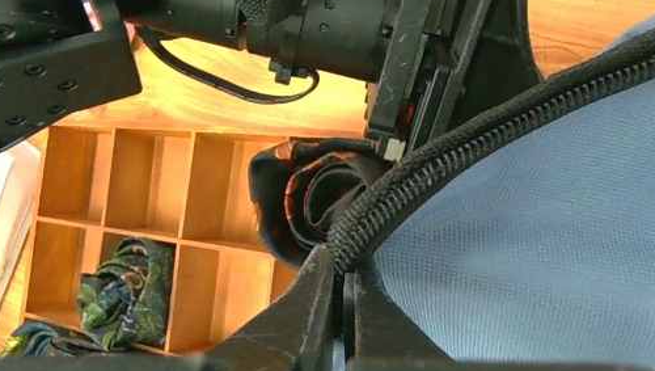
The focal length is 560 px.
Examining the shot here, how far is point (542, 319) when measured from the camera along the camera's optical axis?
16.8 centimetres

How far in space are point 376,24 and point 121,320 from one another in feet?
1.033

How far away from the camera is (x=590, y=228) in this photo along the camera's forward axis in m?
0.160

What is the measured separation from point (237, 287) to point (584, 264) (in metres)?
0.324

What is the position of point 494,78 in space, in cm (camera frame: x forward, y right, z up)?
(21.2, 6.4, 4.1)

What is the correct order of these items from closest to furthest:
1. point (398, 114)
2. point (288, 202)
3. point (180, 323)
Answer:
point (398, 114), point (288, 202), point (180, 323)

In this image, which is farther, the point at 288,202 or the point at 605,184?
the point at 288,202

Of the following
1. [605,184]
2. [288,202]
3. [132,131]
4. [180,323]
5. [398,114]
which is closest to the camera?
[605,184]

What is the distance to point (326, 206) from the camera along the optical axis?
367mm

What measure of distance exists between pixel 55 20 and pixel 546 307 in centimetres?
18.1

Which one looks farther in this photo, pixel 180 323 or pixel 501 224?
pixel 180 323

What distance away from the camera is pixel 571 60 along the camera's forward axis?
34.5 cm

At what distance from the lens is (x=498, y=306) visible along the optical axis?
0.540 feet

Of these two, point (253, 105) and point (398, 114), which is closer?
point (398, 114)

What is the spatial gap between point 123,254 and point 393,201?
373 mm

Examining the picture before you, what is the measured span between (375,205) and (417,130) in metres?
0.094

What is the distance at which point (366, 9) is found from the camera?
0.210 metres

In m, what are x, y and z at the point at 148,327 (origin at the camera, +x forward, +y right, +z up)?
(0.415, -0.128, -0.102)

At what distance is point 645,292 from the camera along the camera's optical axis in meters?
0.167

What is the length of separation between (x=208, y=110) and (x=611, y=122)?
0.387 meters

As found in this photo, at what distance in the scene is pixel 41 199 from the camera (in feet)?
1.667

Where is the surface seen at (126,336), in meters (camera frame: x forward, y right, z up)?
(0.416, -0.144, -0.109)

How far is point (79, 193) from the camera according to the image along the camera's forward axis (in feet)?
1.744
